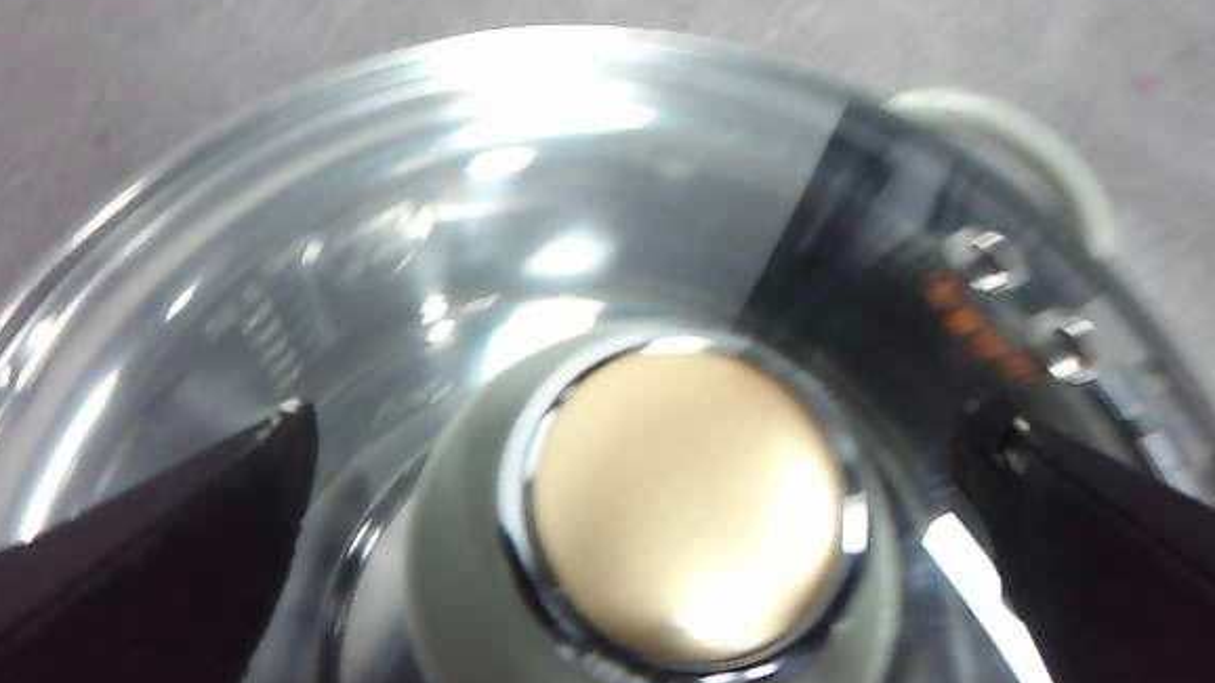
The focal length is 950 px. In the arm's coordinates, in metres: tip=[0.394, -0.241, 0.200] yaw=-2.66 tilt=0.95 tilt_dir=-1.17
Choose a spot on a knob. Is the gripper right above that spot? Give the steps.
Knob: pixel (682, 520)
Spot straight below the gripper: (641, 429)
Gap right in the image: about 0.005 m
Gap up in the image: about -0.014 m
Image right, in the arm's axes = (cos(yaw), sin(yaw)) = (cos(-2.66), sin(-2.66)) = (-0.886, -0.463)
Image up, in the arm's axes = (-sin(yaw), cos(yaw)) = (0.463, -0.886)
Move = gap right * image right + gap up * image up = 0.005 * (-0.886, -0.463) + (-0.014) * (0.463, -0.886) = (-0.011, 0.010) m
Target = tip + move = (0.394, -0.241) + (-0.011, 0.010) = (0.383, -0.231) m
Distance to move = sqrt((-0.011)^2 + 0.010^2) = 0.015 m
Lined up (within 0.02 m)? 0.015 < 0.02, so yes
